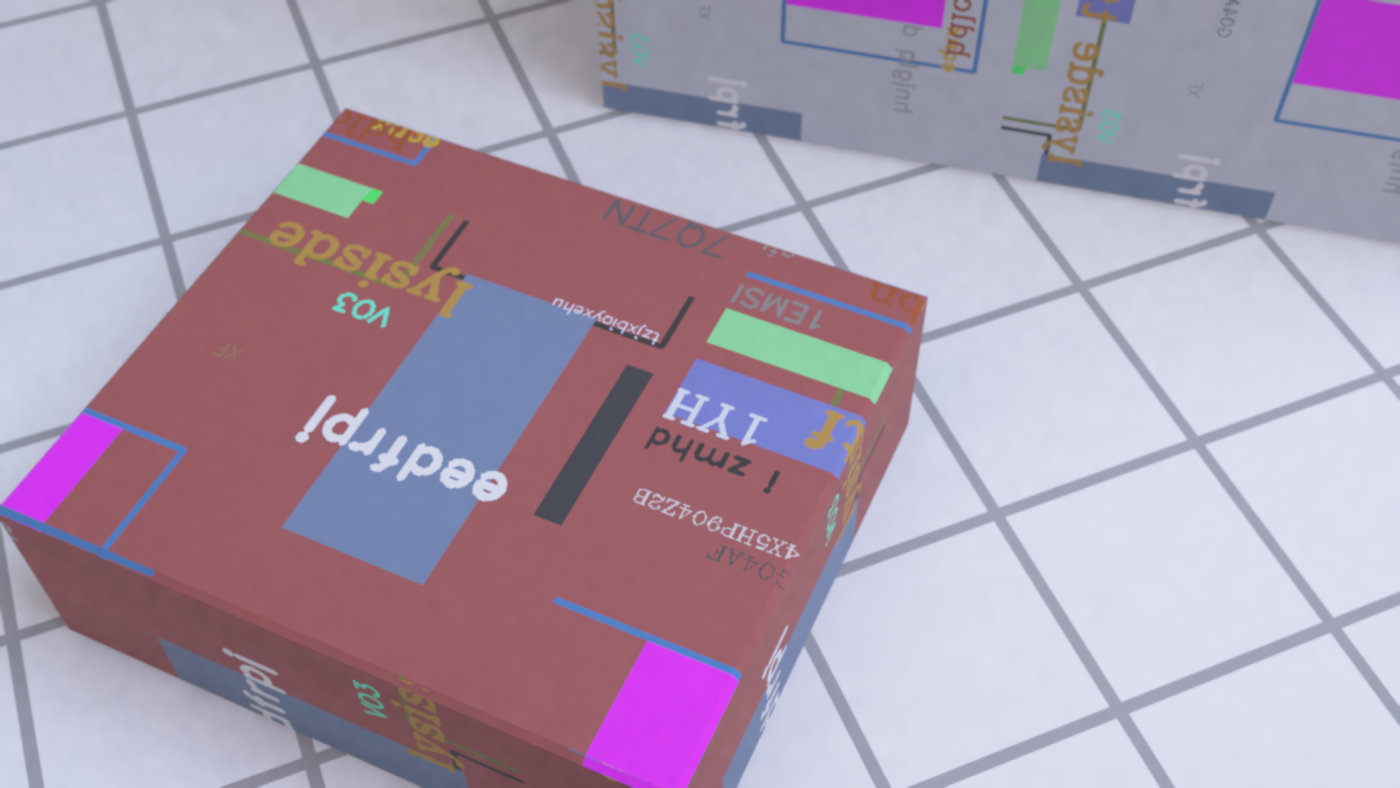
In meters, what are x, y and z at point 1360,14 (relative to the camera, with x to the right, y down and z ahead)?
(0.086, -0.050, 0.210)

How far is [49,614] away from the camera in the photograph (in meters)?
0.202

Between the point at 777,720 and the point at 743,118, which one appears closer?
the point at 777,720

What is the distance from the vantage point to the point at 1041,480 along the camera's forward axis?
213 millimetres

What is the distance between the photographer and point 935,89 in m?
0.237

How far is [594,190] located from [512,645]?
67 millimetres

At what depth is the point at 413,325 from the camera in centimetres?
19.4

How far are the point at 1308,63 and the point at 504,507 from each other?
125 millimetres

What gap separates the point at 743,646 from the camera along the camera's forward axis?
16.7cm

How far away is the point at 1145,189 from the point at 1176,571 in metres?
0.066

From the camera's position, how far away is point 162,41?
27.0 centimetres

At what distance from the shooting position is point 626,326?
7.63 inches

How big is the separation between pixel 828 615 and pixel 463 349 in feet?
0.183

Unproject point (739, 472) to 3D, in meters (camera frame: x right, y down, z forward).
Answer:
(0.004, 0.009, 0.180)

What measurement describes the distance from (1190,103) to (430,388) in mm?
116

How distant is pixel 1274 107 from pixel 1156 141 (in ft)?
0.056

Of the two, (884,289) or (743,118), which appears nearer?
(884,289)

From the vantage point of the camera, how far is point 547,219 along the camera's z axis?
205mm

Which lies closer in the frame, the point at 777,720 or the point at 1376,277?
the point at 777,720

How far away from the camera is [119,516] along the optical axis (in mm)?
177

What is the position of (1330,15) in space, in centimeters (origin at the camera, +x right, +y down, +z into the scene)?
(8.3, -5.0, 21.1)
